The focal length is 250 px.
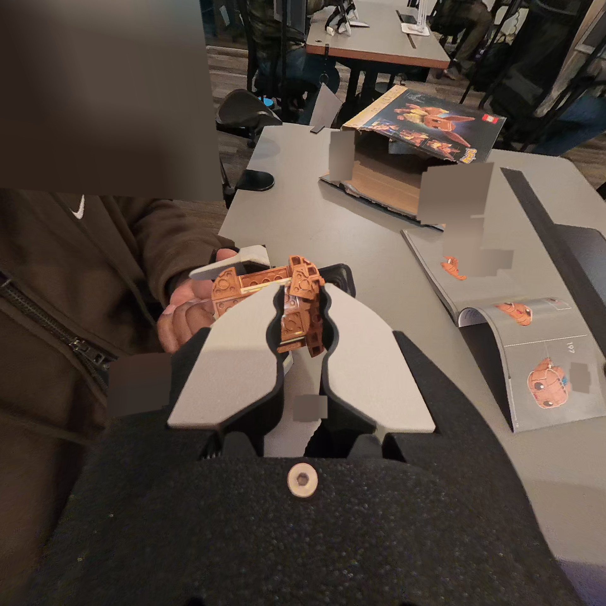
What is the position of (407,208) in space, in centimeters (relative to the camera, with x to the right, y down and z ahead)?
(19.8, -17.8, 48.0)

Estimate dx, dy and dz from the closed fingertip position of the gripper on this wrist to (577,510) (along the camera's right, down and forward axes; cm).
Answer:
(26.9, 21.2, 10.5)

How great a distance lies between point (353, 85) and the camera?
2200 millimetres

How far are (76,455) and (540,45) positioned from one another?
8.665 feet

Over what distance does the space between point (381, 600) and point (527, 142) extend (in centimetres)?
245.7

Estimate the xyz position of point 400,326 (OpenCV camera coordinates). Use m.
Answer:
(0.133, 0.032, 0.348)

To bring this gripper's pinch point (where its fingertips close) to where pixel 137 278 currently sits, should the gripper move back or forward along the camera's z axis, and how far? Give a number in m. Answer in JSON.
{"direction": "forward", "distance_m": 0.154}

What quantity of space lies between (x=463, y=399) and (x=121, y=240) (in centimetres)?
33.0

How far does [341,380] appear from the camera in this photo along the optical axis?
2.97 inches

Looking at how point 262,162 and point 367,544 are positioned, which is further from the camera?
point 262,162

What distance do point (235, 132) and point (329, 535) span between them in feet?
2.008

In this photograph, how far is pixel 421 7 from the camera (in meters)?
1.521

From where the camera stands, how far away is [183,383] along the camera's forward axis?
73mm

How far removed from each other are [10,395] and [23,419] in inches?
0.72

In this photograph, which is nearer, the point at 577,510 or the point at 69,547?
the point at 69,547

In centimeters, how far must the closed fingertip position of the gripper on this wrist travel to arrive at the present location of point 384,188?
46.0

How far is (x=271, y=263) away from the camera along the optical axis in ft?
1.291

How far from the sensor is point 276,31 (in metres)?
1.530

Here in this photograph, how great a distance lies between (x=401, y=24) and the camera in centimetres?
164.1

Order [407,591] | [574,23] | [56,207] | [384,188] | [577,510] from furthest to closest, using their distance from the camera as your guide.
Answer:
[574,23] > [384,188] > [577,510] > [56,207] > [407,591]

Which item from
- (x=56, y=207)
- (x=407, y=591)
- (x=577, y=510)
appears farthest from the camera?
(x=577, y=510)

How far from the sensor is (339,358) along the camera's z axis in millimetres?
83

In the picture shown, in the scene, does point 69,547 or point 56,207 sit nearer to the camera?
point 69,547

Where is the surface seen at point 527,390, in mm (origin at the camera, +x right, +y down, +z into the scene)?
(255, 99, 288)

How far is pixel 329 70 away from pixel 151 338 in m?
1.925

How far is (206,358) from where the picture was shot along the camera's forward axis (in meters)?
0.082

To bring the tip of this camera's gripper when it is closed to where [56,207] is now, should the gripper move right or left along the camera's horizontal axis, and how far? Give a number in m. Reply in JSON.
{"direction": "left", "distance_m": 0.196}
